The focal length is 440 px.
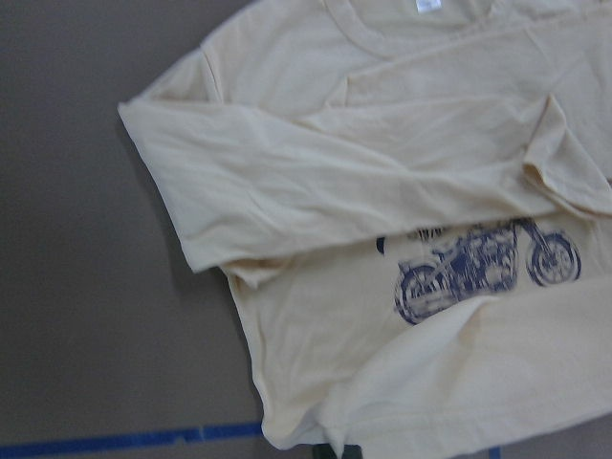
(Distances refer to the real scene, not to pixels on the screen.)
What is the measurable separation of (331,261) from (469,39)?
226 millimetres

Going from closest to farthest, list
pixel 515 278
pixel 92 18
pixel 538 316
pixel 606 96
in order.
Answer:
pixel 538 316
pixel 92 18
pixel 515 278
pixel 606 96

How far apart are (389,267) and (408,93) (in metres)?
0.15

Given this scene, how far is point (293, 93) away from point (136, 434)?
293 mm

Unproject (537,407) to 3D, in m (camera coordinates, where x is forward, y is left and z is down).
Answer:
(0.299, -0.156, 0.119)

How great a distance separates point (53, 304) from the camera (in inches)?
13.08

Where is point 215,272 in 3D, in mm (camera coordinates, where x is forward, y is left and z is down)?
(351, 72, 32)

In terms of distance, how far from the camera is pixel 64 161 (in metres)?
0.34

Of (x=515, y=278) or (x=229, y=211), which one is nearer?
(x=229, y=211)

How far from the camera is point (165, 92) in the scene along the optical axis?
1.163 feet

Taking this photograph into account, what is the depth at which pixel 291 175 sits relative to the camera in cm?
35.1

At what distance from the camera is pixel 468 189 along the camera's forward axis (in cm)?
37.8

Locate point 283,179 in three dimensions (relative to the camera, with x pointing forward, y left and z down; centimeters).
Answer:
(35.0, 1.8, -4.2)

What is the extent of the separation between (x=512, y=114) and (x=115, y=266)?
13.98 inches

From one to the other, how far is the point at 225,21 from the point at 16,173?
202 mm

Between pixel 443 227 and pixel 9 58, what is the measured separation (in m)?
0.37

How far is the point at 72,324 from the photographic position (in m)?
0.33

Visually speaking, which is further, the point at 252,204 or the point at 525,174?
the point at 525,174

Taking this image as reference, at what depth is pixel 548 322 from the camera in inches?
12.83

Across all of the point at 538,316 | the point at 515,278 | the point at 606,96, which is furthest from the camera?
the point at 606,96

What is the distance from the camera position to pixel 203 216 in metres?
0.34

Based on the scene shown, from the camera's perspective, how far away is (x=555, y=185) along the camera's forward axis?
394mm

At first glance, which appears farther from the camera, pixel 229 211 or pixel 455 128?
pixel 455 128
